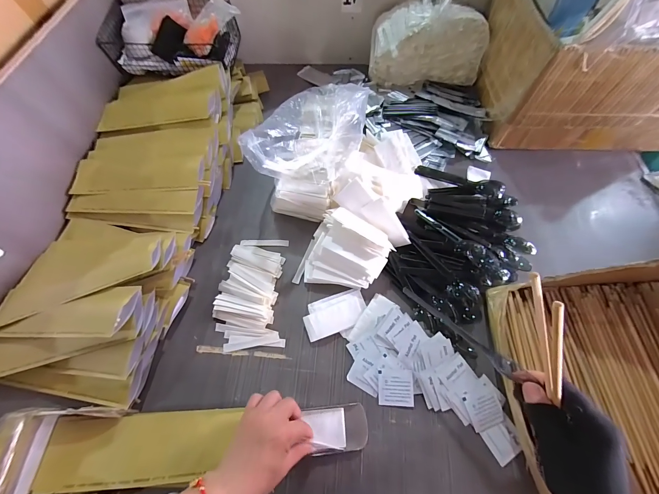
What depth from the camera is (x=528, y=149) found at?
1.975 feet

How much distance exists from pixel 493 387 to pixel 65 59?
92.0 cm

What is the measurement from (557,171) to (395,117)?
14.15 inches

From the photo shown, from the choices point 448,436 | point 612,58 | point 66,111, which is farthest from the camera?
point 66,111

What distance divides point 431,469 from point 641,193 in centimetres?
68.1

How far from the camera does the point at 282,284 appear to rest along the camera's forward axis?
491 millimetres

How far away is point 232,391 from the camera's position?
419mm

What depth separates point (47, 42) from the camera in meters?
0.48

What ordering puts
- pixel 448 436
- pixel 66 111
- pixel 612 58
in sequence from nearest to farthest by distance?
pixel 448 436, pixel 612 58, pixel 66 111

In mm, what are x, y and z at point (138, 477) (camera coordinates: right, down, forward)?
(-249, 301, 361)

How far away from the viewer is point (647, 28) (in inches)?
17.39

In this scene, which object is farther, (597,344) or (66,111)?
(66,111)

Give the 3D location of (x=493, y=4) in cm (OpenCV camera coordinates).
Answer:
(35.3, -52.2, 59.5)

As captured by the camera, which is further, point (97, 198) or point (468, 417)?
point (97, 198)

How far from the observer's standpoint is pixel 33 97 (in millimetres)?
457

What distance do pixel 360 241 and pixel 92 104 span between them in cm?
63.6

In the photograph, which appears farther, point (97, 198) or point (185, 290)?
point (97, 198)

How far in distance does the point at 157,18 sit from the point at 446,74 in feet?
2.23

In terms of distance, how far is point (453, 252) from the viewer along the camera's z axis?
1.572 ft

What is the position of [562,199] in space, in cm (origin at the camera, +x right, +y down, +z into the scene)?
(47.9, -9.8, 57.0)

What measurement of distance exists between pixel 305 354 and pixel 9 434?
1.261 feet

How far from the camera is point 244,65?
0.75 metres

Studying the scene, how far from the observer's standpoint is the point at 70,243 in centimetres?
53.3
